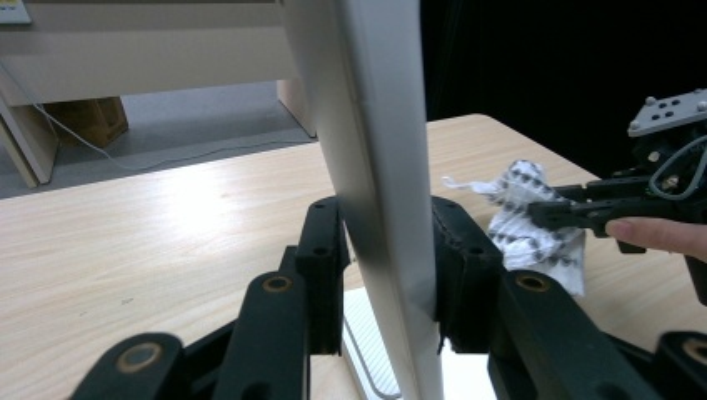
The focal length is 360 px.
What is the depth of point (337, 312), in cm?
7.8
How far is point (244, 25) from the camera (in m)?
1.46
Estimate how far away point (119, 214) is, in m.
0.40
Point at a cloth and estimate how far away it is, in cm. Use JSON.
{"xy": [539, 249], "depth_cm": 32.8}
